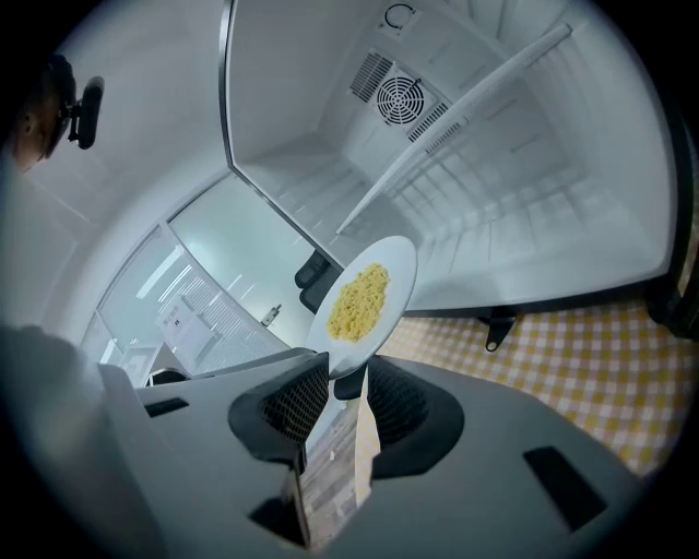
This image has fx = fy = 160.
Distance of point [438, 329] from the lens? Report lengths in cm.
25.0 cm
How far away from the viewer does point [248, 311] sit? Report lengths in cm.
117.3 cm
How do point [324, 268] and point [421, 271] compare, which is closer to the camera?
Point [421, 271]
What's the 3D distance point [248, 311] to point [421, 271]? Report lengths in cm.
131.6 cm
How far off is point [461, 202] from whoever took this picture? Report lengths in cm.
26.2 cm
Estimate the distance that separates point [405, 337] and point [461, 202]. Report lengths in cm.
28.3 cm
How far from the camera would you say point [374, 178] is? Report lengths in cm.
33.5 cm
Please tell me the depth of point [405, 337] as seen from the camera. Report lengths in cm.
30.2 cm
